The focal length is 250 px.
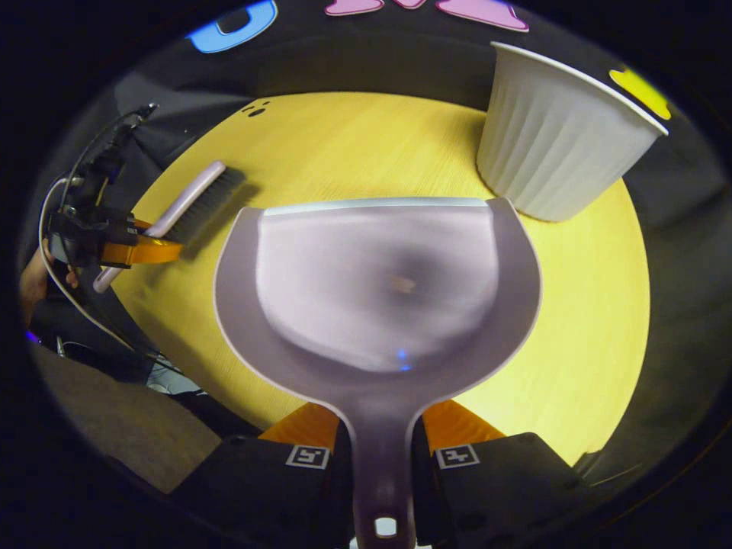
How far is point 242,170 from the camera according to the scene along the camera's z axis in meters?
0.365

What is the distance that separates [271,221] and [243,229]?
24mm

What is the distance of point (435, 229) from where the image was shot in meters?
0.169

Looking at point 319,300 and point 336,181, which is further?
point 336,181

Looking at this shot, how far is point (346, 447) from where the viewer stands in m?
0.074

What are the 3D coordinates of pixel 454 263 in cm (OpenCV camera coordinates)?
(6.2, -0.9, 16.4)

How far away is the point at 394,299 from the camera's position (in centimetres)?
16.4

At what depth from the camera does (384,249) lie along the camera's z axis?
0.171 meters

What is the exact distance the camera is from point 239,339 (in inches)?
4.65

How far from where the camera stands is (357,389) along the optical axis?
4.95 inches

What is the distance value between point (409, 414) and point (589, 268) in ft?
1.022

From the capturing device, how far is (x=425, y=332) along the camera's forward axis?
0.504ft

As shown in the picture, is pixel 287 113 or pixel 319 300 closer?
pixel 319 300

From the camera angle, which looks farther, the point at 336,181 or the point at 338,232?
the point at 336,181

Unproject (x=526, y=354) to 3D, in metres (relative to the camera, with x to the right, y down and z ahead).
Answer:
(0.163, 0.093, 0.198)

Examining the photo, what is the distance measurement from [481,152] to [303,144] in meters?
0.297

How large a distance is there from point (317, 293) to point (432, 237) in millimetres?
94
